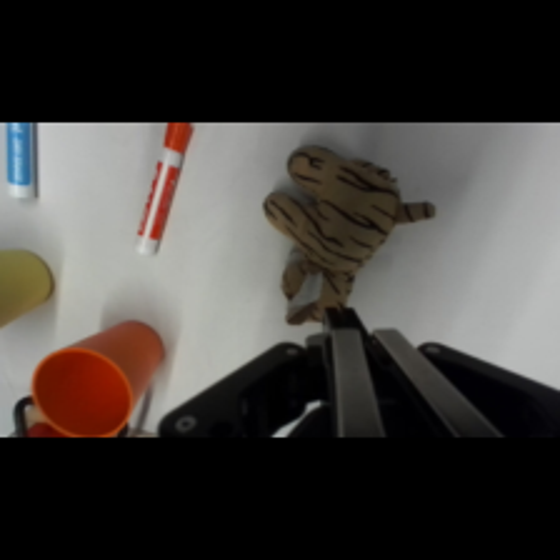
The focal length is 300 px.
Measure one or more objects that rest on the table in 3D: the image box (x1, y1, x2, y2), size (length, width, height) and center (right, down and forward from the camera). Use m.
- striped tiger plush toy: [265, 148, 435, 325]; [0.129, 0.096, 0.065]; [0.031, -0.036, 0.242] m
- red marker: [138, 122, 192, 255]; [0.116, 0.020, 0.016]; [-0.100, -0.077, 0.264] m
- orange cup: [32, 322, 165, 438]; [0.080, 0.079, 0.077]; [-0.150, 0.084, 0.272] m

